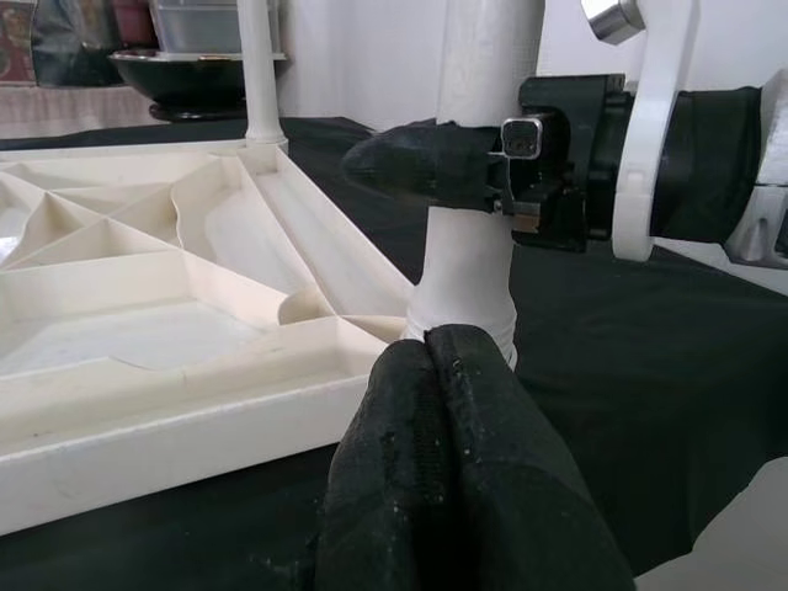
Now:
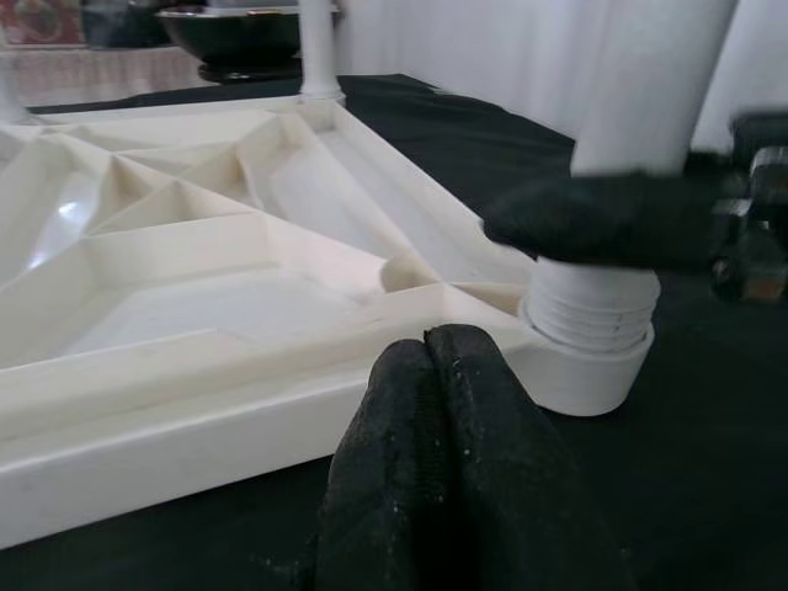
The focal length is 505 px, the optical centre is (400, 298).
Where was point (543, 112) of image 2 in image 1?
hidden
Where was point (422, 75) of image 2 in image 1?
[365, 119]
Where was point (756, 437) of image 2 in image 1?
[598, 443]
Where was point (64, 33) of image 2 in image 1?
[14, 71]
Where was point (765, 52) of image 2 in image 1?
hidden
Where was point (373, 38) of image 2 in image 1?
[320, 84]
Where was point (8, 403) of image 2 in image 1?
out of view
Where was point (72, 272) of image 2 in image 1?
out of view
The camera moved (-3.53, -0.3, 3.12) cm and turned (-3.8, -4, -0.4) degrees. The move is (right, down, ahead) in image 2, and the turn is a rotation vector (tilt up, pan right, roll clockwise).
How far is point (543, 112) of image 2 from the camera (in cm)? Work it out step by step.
In image 1: hidden, so can't triangulate
Estimated depth ≈ 62.6 cm
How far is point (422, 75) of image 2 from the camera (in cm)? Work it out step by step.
In image 1: (365, 119)
Lens distortion: small
Corrected for the turn = (365, 119) rotated by (3.8, 4, 0.4) degrees = (401, 81)
Shift in x = 401 - 422 = -21 px
Pixels from centre = 401 - 400 = 1 px
Depth = (focal length × move right - pixels from centre × move ahead) / shift = (505 × (-3.53) - 1 × 3.12) / (-21) = (-1782.65 - 3.12) / (-21) = -1785.77 / (-21) = 85.0 cm
